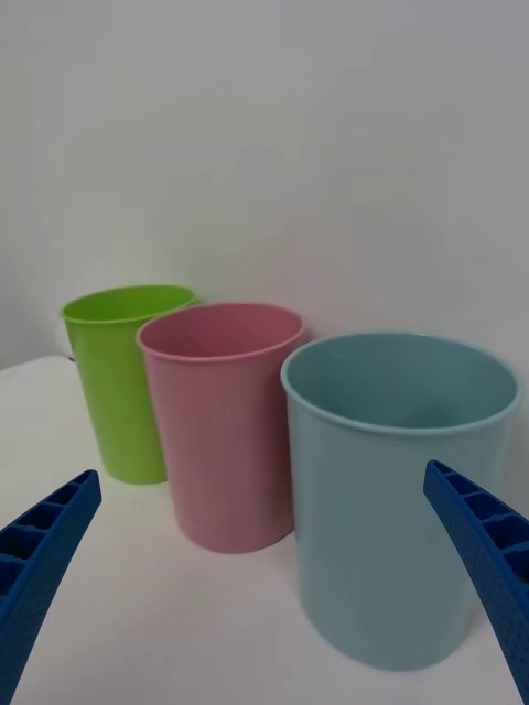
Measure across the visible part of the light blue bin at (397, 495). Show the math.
Physical size ~ 26.7 cm
Edge pixels: (341, 651), (412, 334)
Size in pixels = sqrt((412 - 341)**2 + (651 - 334)**2) = 325 px
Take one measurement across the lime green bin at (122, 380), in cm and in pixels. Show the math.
Physical size ~ 23.6 cm
Edge pixels: (102, 458), (133, 287)
Size in pixels = sqrt((133 - 102)**2 + (458 - 287)**2) = 174 px
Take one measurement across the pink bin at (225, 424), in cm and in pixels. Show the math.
Physical size ~ 26.8 cm
Edge pixels: (216, 304), (268, 545)
Size in pixels = sqrt((268 - 216)**2 + (545 - 304)**2) = 247 px
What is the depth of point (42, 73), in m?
0.652
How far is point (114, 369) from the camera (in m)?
0.486
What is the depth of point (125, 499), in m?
0.527
